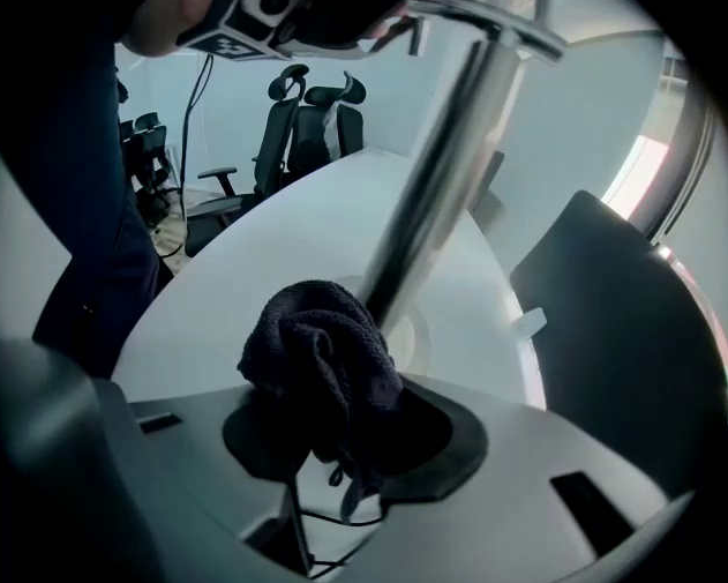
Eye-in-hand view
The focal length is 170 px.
Distance between the bunched dark cloth at <321, 353> and the spot at <464, 268> please
Answer: Roughly 37.1 cm in a straight line.
Distance between the spot at <260, 173> and the spot at <241, 158> please
Answer: Roughly 128.3 cm in a straight line.
Distance between the spot at <474, 303> and the spot at <246, 151> please
Answer: Roughly 229.1 cm in a straight line.
